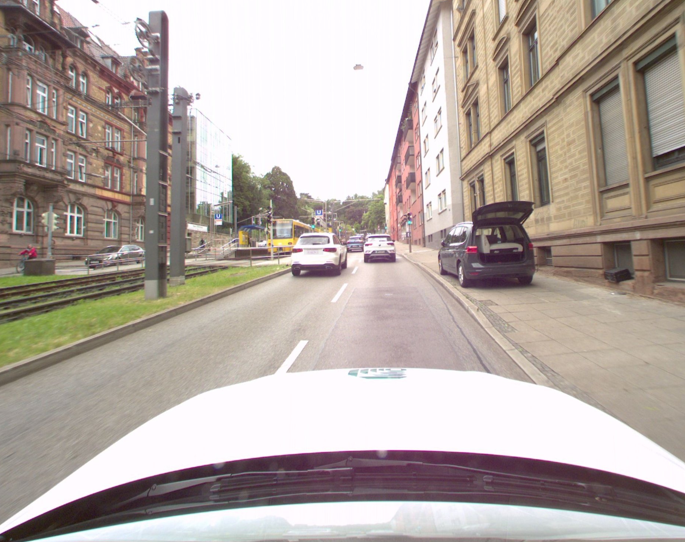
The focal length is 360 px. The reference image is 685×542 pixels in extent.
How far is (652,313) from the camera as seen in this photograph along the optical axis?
209 inches

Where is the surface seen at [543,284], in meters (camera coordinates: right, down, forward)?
(5.01, 0.32, 8.59)

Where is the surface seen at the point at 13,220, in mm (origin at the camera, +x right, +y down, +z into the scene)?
(-21906, -3517, 25962)

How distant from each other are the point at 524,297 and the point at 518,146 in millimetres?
6554

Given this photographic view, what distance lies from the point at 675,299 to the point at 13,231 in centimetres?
3433

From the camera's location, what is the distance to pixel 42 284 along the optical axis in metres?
14.1

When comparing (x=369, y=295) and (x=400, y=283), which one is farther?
(x=400, y=283)

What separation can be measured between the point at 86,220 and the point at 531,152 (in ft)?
113

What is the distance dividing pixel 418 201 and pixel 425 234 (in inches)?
183

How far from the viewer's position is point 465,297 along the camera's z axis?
7679 millimetres

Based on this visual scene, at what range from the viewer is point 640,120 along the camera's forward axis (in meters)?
6.15

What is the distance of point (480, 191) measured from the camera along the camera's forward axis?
15852 millimetres

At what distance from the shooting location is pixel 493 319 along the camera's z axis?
601cm

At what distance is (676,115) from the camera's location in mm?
5524

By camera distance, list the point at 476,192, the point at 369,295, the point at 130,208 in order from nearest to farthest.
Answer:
the point at 369,295 → the point at 476,192 → the point at 130,208

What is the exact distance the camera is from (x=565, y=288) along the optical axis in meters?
7.71

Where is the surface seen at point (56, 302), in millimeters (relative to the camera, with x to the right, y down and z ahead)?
(-7320, 736, 10103)

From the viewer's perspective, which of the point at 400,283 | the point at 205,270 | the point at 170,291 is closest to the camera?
the point at 170,291

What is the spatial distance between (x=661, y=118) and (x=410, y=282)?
7.36m

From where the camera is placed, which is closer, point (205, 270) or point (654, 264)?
point (654, 264)

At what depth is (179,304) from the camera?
313 inches

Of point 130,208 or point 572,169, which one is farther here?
point 130,208

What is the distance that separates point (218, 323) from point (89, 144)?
30.2 ft
